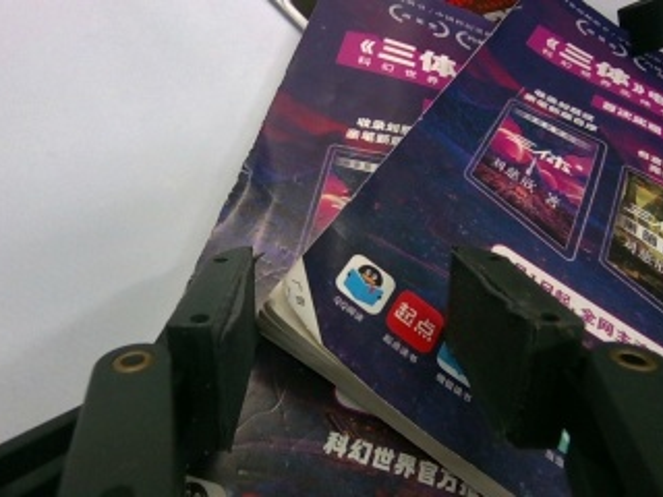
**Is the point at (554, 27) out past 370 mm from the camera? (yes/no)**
No.

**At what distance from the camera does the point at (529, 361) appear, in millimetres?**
Around 67 mm.

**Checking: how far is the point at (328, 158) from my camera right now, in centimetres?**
Around 14.9 cm.

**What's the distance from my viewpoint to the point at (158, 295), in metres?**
Around 0.118 m.

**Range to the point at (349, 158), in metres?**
Around 0.151 m.

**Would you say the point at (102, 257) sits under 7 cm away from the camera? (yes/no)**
No.

